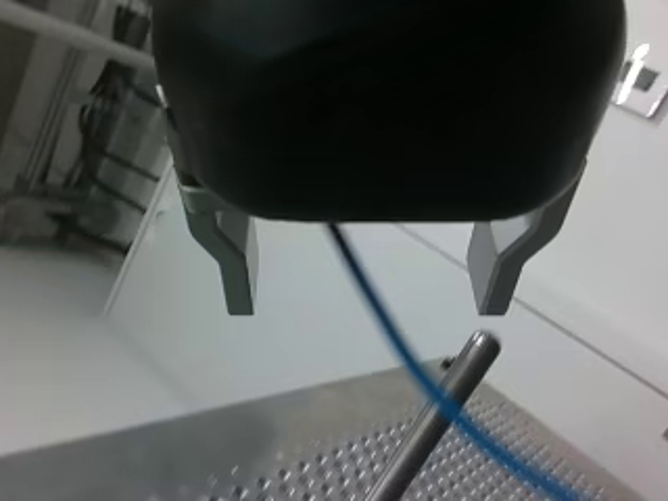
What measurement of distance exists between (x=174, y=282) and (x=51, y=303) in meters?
0.36

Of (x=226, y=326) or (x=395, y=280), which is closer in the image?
(x=395, y=280)

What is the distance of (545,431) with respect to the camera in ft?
2.17

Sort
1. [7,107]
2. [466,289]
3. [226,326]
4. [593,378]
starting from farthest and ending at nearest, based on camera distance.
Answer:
[7,107]
[226,326]
[466,289]
[593,378]

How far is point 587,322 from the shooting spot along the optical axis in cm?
121.5

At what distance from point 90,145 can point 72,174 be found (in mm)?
124

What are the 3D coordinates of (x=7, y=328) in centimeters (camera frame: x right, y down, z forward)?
(-77.9, 18.7, 149.8)

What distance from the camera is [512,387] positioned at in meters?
1.15

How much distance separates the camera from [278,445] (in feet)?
1.28

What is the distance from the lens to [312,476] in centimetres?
37.8

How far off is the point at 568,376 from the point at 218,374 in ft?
2.66

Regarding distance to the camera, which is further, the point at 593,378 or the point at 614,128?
the point at 614,128

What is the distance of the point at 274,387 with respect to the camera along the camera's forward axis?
4.706ft

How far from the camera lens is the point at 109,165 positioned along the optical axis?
6.635 ft

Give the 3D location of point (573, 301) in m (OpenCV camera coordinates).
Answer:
(0.499, 0.107, 1.336)

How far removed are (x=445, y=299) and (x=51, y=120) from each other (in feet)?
4.09

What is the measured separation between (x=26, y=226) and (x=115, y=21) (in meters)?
0.68

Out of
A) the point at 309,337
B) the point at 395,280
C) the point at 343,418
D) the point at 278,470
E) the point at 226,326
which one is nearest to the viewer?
the point at 278,470

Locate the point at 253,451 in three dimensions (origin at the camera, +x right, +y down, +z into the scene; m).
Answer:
(-0.048, 0.119, 0.371)

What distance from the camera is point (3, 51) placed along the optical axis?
7.506 ft

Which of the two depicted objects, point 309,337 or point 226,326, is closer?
point 309,337

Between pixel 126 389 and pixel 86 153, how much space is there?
82.1 centimetres

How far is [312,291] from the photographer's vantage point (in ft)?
4.58
